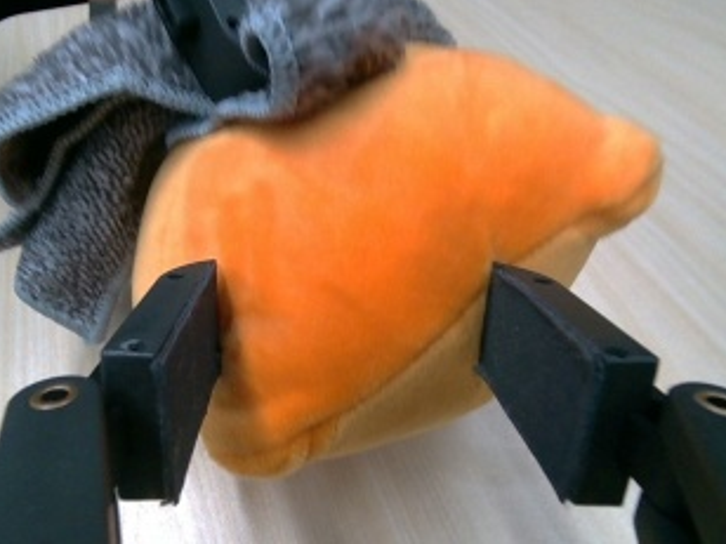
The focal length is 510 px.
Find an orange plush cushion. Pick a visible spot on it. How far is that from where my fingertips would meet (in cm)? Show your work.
Where the fingertips would meet: at (342, 291), depth ≈ 11.2 cm
Orange plush cushion: at (354, 208), depth ≈ 10.6 cm
Forward = object depth − fingertip depth = 10.6 − 11.2 = -0.6 cm
Right of the fingertips ≈ 0.2 cm
Down from the fingertips ≈ -1.7 cm
Distance = √(forward² + right² + down²) = √((-0.6)² + 0.2² + (-1.7)²) = 1.8 cm
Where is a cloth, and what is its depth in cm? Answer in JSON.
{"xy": [347, 31], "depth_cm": 10.1}
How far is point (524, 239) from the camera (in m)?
0.096
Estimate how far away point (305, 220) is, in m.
0.108
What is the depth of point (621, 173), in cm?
9.2
